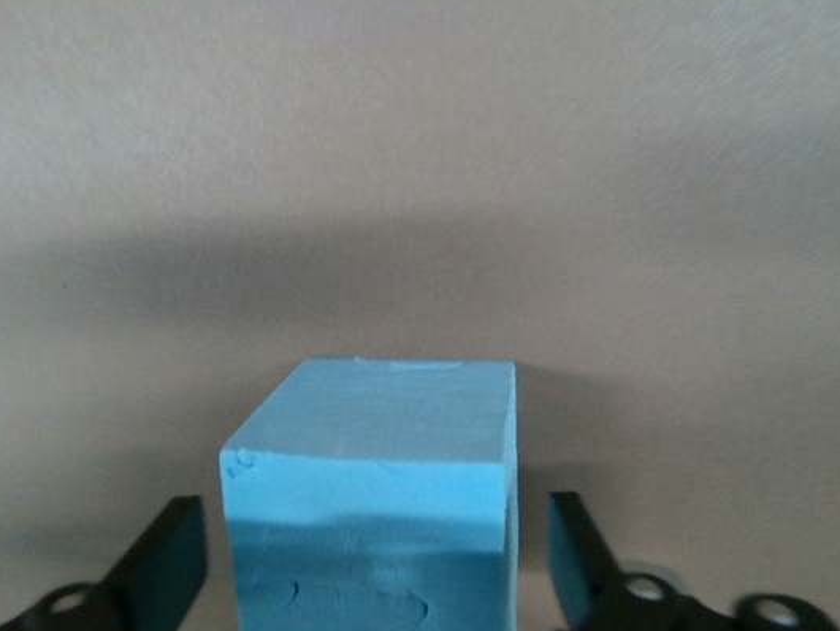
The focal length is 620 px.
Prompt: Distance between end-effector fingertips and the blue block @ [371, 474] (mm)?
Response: Distance is 48 millimetres.

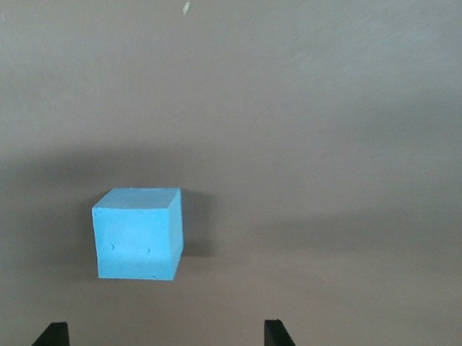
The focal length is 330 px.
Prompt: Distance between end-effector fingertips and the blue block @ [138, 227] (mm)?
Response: Distance is 78 millimetres.

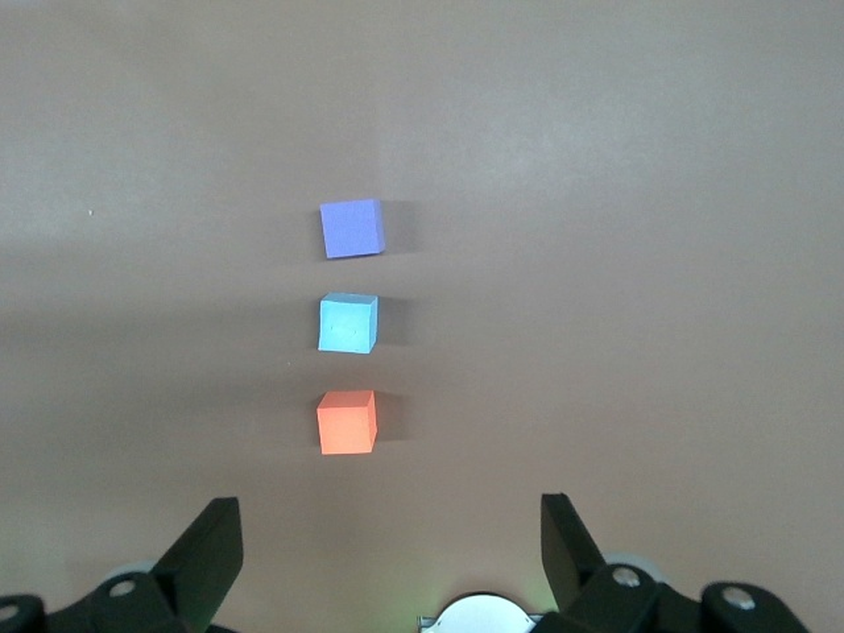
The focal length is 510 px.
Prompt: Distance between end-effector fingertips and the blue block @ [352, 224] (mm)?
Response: Distance is 447 millimetres.

